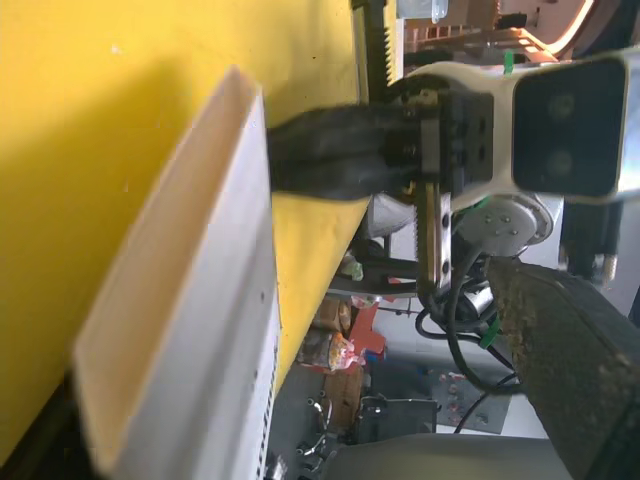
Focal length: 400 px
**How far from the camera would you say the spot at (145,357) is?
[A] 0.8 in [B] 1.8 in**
B

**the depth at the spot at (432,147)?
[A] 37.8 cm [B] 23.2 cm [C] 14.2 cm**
C

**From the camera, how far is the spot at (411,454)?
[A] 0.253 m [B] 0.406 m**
A

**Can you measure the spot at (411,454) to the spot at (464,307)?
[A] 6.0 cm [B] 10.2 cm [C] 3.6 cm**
B

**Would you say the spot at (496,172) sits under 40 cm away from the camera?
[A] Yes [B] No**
A

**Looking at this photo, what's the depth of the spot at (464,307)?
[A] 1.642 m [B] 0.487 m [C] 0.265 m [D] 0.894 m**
C

